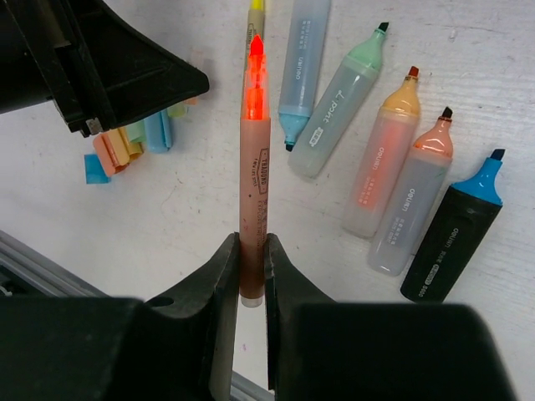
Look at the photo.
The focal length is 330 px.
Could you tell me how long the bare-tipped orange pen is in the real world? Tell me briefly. Around 105 mm long.
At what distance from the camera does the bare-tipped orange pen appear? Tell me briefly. Depth: 115 mm.
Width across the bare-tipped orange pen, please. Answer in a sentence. I'd say 11 mm.
